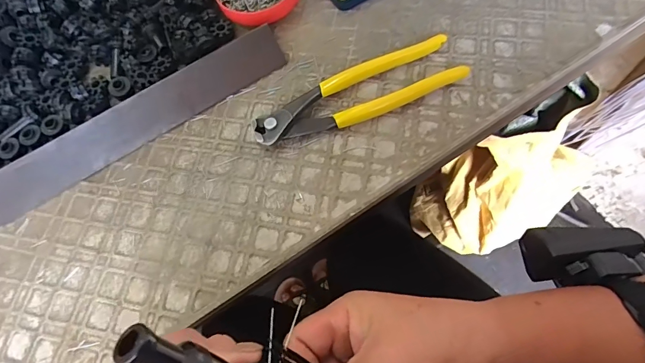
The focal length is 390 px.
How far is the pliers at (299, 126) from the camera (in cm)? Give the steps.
Opposite edges: (261, 144), (465, 66)
Actual size across the line of sight: about 17.0 cm
Size in pixels = sqrt((465 - 261)^2 + (144 - 66)^2) = 218 px
Depth = focal length * actual size / size in pixels = 390 * 17.0 / 218 = 30.4 cm
